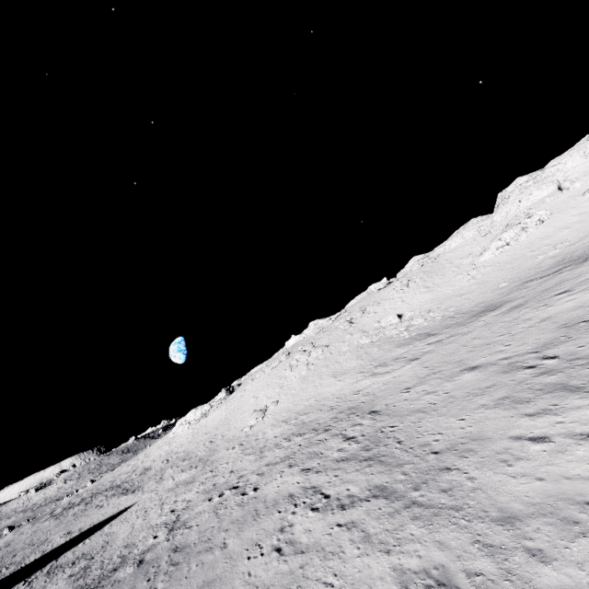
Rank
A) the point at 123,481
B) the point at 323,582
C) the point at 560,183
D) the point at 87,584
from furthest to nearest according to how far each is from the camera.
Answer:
the point at 560,183
the point at 123,481
the point at 87,584
the point at 323,582

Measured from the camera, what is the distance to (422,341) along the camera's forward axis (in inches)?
1180

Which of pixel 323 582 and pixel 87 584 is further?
pixel 87 584

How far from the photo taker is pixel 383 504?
427 inches

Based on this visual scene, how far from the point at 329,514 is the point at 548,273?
31.2 m

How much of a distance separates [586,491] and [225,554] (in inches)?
516

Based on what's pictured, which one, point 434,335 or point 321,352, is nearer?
point 434,335

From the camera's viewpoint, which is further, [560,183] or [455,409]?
[560,183]

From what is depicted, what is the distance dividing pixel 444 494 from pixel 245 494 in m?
12.5

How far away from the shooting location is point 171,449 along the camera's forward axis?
4481 cm

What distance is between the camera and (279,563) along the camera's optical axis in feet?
34.6

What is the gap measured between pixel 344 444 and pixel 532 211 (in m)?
53.5

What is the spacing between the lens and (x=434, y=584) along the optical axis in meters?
7.34

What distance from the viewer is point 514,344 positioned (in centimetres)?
1766

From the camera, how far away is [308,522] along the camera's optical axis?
39.2ft

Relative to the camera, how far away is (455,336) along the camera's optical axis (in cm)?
2581

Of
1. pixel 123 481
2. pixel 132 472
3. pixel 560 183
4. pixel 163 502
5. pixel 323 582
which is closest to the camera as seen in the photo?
pixel 323 582

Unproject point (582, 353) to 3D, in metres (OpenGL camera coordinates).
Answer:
(13.01, -2.68, -13.32)

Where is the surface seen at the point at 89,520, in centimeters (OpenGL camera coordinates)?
(-2108, -2326, -3031)

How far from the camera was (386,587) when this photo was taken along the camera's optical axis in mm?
7844

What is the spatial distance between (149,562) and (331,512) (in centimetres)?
1137

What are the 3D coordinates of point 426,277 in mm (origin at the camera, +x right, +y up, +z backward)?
(22744, 2932, -50719)

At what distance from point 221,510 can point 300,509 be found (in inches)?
280
